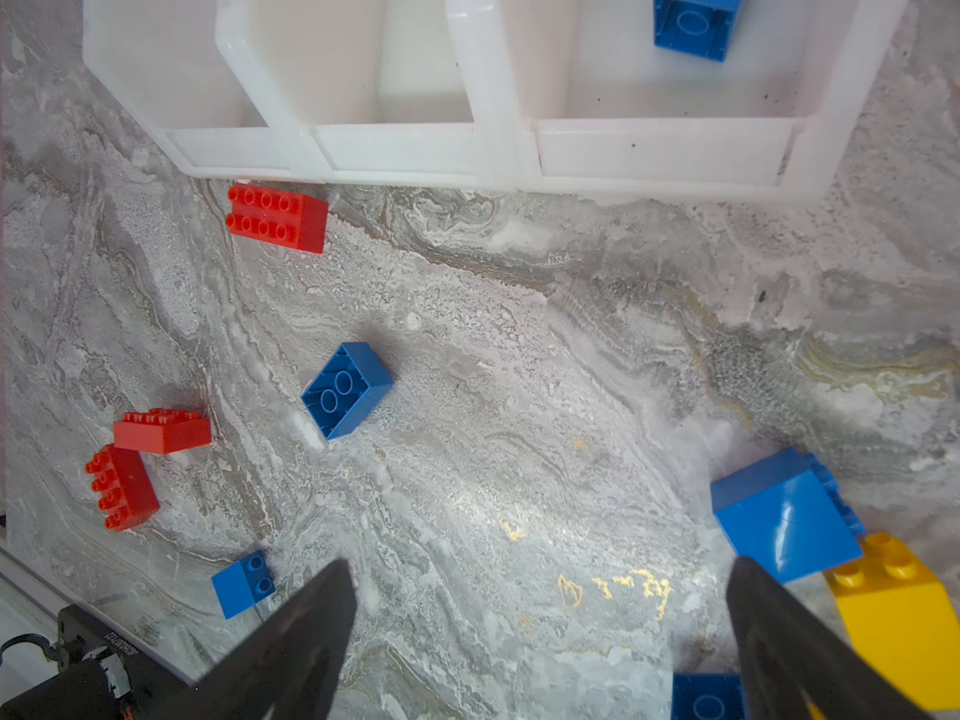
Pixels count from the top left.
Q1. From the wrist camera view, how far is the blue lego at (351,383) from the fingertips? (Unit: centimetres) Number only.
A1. 18.9

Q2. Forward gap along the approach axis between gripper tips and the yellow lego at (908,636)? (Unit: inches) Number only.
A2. 0.7

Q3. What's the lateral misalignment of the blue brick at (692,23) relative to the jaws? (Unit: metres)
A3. right: 0.065

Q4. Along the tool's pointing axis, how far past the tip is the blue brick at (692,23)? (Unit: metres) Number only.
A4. 0.140

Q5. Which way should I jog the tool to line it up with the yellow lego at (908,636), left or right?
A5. right

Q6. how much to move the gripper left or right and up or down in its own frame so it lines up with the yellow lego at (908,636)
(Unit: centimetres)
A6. right: 12.7; down: 5.5

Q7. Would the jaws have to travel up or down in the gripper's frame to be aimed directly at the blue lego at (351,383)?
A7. down

